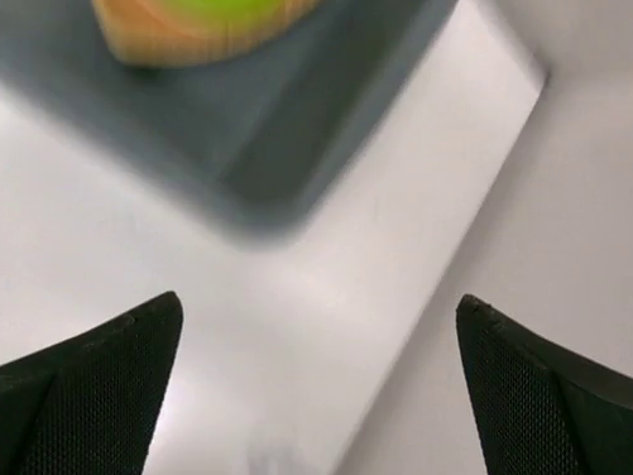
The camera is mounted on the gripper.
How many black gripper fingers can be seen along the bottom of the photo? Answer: There are two black gripper fingers.
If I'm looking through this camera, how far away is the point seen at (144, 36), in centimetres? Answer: 38.3
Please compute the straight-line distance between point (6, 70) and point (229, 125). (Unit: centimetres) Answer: 17.9
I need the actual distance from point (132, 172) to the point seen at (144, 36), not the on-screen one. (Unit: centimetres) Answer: 11.8
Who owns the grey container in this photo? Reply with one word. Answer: Unknown
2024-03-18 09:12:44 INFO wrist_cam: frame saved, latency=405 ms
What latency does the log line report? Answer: 405 ms
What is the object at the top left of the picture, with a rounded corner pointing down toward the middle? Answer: It looks like a grey tray or shallow bin, though it is blurry.
